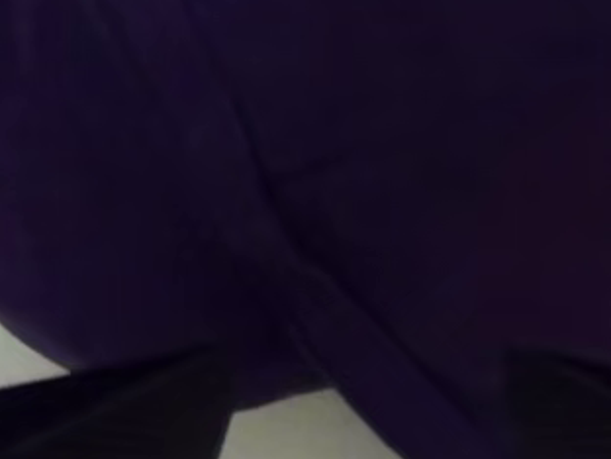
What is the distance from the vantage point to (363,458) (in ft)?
0.556

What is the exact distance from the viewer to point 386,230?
0.492ft

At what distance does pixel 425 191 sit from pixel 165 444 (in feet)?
0.283

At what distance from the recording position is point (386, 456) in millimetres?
170

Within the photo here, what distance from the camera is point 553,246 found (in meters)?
0.154

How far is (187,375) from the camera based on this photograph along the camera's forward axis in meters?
0.092

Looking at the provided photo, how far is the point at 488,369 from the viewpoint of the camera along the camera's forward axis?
0.155 meters

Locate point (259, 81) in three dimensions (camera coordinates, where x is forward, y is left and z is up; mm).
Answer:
(143, 10, 32)

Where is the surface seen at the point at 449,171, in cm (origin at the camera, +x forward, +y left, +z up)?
(14.9, -3.2, 1.3)

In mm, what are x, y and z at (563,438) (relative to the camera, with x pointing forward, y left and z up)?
(87, -35, -30)

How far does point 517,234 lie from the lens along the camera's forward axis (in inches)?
6.00

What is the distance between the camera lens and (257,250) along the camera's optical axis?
0.148 m

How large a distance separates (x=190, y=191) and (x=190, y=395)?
0.061 m

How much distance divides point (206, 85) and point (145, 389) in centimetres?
8.0

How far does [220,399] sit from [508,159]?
0.085 meters

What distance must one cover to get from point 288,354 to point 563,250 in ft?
0.228

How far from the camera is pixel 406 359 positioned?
0.503 ft

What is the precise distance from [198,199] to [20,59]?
2.02 inches
